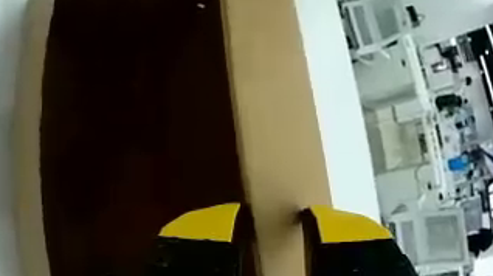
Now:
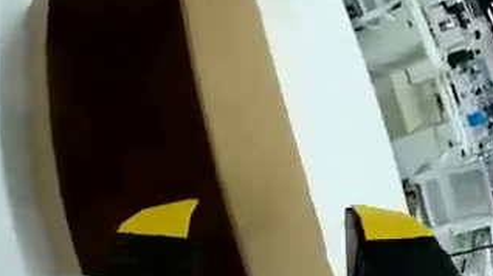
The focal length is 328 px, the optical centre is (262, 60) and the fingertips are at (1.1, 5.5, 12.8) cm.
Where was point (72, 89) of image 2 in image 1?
[64, 96]
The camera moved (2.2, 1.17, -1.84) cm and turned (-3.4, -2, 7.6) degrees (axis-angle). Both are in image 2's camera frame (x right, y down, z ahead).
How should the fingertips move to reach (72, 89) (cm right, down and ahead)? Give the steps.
In image 1: (64, 96)
Lens distortion: significant, but it mostly cancels in the depth
Without the rotation = (64, 96) rotated by (3.4, 2, -7.6) degrees = (86, 100)
Disparity in x = 86 − 72 = 14 px
Pixels from centre = 86 − 262 = -176 px
Depth = (focal length × move right − pixels from centre × move ahead) ÷ disparity = (328 × 2.2 − (-176) × (-1.84)) ÷ 14 = (721.6 − 323.84) ÷ 14 = 397.76 ÷ 14 = 28.4 cm
Right of the camera ≈ -18.9 cm
Down from the camera ≈ 2.9 cm
From the fingertips = (right, down, depth) − fingertips = (-18.9, 2.9, 28.4) − (1.1, 5.5, 12.8) = (-20.0, -2.6, 15.6) cm
Would the fingertips close on that exact spot? no
